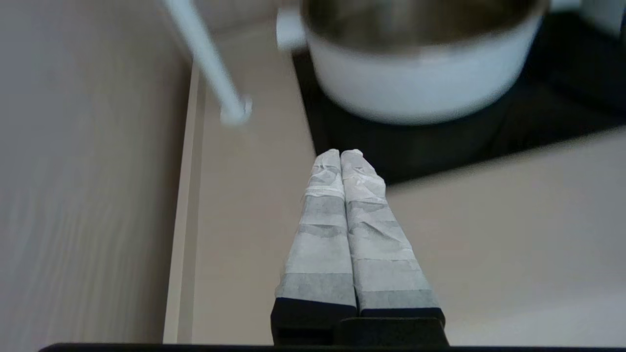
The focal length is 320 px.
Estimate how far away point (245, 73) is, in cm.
56.8
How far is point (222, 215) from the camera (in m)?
0.404
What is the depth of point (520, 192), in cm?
34.9
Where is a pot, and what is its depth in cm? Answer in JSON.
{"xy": [418, 59], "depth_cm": 36.3}
